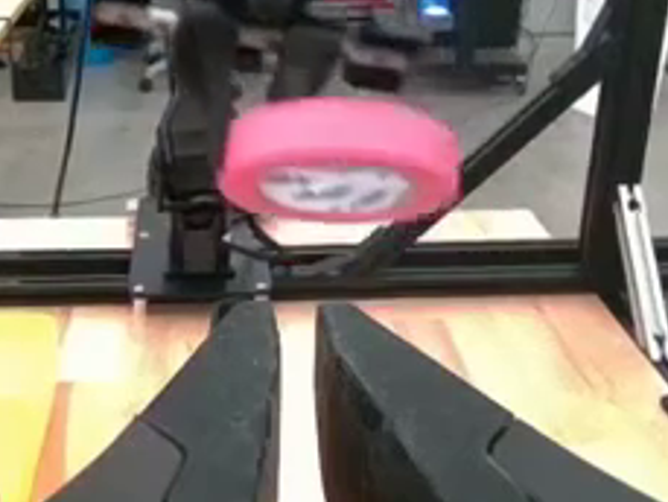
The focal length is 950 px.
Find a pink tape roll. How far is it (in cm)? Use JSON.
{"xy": [334, 159], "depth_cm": 42.9}
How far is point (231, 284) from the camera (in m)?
0.841
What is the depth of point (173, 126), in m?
0.780
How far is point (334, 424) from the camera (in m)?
0.091
